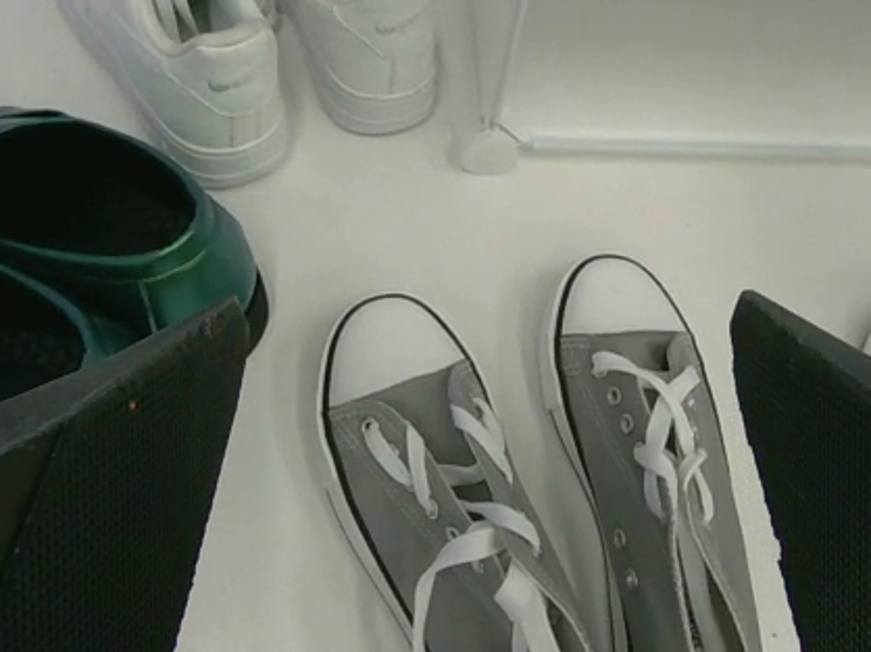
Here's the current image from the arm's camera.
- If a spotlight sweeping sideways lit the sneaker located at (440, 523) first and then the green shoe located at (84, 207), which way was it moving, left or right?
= left
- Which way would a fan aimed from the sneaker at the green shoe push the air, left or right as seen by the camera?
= left
